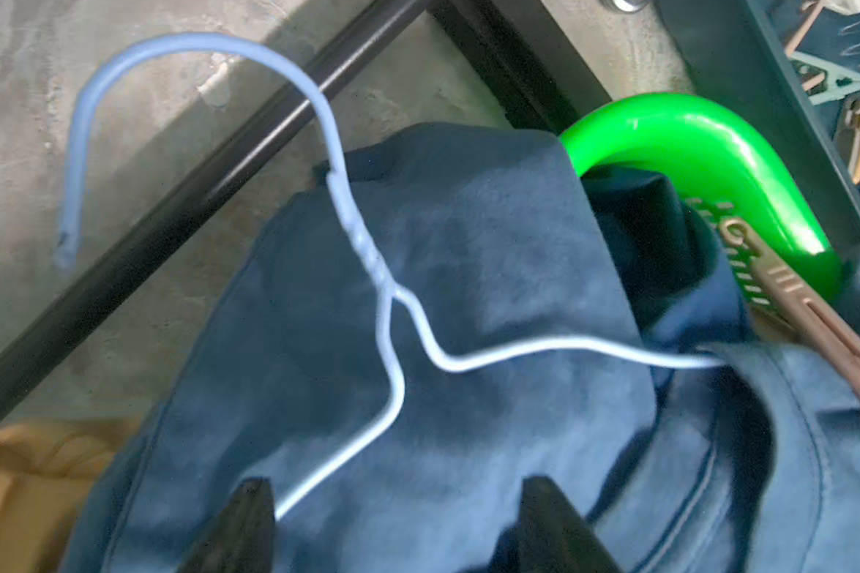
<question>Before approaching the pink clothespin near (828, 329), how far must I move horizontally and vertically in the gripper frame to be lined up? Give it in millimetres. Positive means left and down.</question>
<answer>(-154, 25)</answer>
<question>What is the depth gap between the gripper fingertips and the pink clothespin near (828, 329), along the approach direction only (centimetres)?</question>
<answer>7.7</answer>
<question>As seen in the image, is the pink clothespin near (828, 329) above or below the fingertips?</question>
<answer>above</answer>
